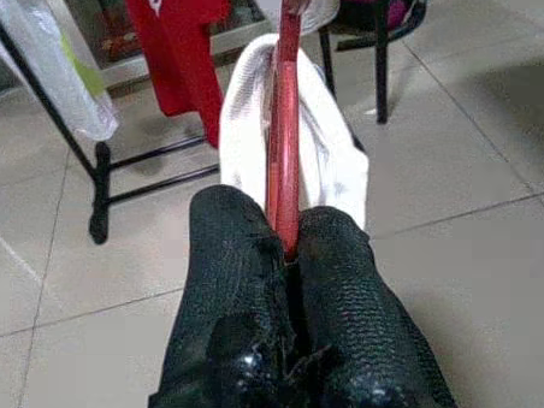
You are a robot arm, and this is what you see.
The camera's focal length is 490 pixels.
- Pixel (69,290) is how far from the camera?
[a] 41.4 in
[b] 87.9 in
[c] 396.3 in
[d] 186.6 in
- a
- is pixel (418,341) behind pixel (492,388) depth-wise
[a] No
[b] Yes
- a
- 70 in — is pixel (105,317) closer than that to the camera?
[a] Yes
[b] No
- a
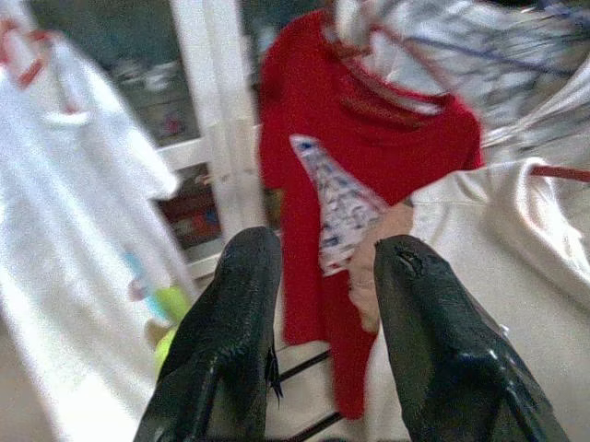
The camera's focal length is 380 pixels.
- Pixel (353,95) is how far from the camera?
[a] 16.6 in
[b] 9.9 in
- a
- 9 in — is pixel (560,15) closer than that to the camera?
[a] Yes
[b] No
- b
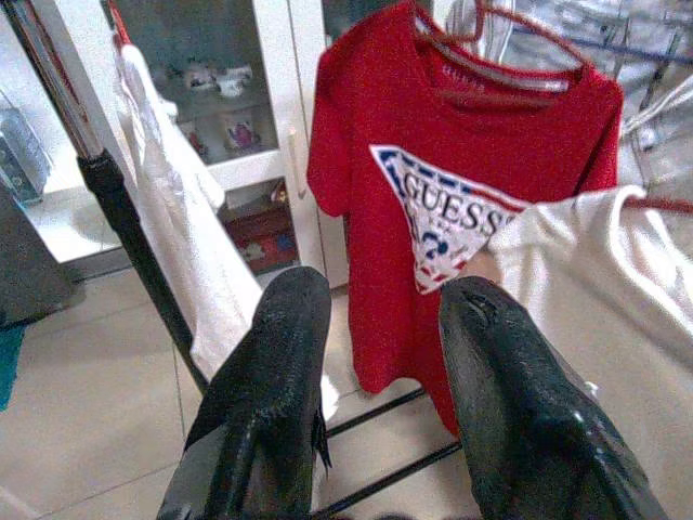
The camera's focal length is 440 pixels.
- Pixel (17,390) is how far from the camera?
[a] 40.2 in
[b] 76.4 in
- a
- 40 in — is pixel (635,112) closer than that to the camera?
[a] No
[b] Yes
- b
